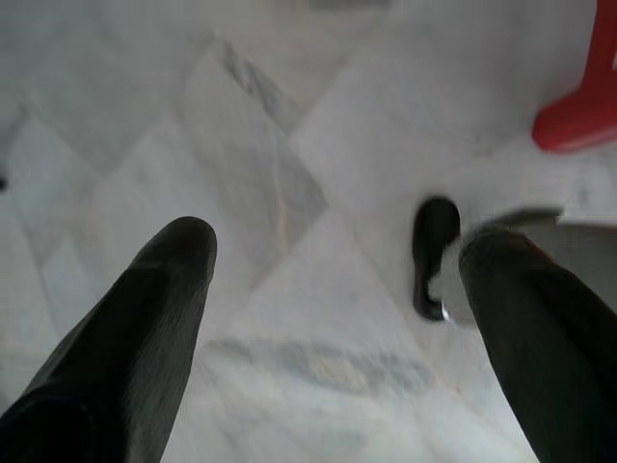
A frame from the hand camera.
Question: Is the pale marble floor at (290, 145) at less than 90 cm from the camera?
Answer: yep

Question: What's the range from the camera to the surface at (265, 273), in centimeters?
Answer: 65.5 cm

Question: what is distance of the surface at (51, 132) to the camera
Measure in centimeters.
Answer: 81.7 cm

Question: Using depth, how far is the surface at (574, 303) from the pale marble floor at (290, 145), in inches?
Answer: 23.4 in

